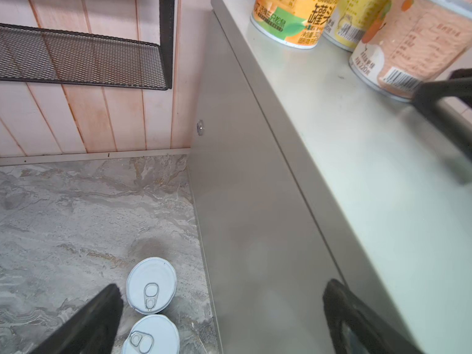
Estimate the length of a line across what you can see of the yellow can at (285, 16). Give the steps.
Physical size ≈ 7.0 cm
Endpoints: (251, 16), (329, 16)
Size in pixels = 329 − 251 = 78 px
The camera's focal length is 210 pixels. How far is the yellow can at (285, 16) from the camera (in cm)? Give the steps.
Depth = focal length × physical size ÷ size in pixels = 210 × 7.0 ÷ 78 = 18.8 cm
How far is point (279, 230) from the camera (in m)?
0.154
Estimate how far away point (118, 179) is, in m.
0.467
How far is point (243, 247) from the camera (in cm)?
22.2
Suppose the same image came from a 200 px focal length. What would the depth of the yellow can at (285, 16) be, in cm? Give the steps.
Depth = focal length × physical size ÷ size in pixels = 200 × 7.0 ÷ 78 = 17.9 cm
